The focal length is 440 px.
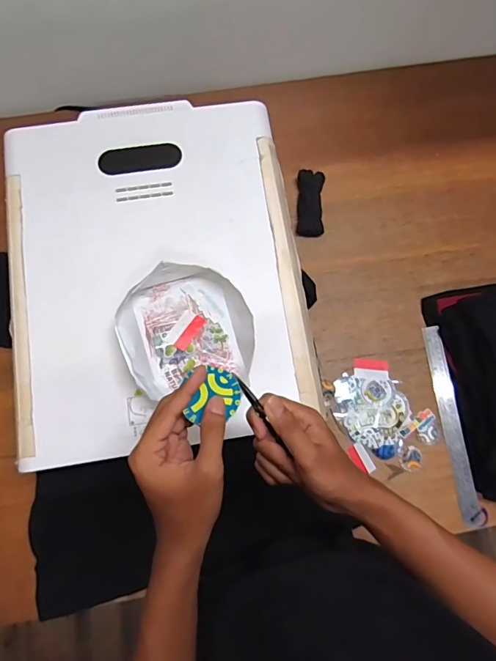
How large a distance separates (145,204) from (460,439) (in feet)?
2.050

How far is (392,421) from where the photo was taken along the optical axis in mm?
729

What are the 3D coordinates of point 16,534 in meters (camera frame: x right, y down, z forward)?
(-0.362, 0.319, 0.683)

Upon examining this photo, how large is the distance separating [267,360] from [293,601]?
11.11 inches

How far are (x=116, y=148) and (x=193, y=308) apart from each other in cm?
28.2

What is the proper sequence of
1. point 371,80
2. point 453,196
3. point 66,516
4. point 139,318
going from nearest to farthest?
point 139,318
point 66,516
point 453,196
point 371,80

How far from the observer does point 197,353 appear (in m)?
0.579

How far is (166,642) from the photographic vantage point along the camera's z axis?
34.6 centimetres

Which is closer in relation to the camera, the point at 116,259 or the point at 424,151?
the point at 116,259

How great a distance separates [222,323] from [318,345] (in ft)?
0.774

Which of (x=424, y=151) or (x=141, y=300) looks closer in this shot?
(x=141, y=300)

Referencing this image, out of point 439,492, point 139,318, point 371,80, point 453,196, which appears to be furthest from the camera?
point 371,80

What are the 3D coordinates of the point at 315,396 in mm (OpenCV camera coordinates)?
(90, 88, 586)

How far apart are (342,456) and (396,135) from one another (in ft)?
2.369

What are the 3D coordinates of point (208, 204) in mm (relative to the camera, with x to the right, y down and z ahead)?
(-57, -184, 637)

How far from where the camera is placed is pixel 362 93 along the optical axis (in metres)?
0.899

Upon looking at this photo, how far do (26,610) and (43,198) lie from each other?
0.602 metres

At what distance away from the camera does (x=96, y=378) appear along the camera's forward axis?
580 mm

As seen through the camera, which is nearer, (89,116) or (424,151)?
(89,116)

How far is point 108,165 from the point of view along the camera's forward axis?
2.137 feet

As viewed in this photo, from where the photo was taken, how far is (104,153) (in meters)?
0.654

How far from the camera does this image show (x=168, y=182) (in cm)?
64.4

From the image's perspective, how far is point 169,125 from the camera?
0.668 meters
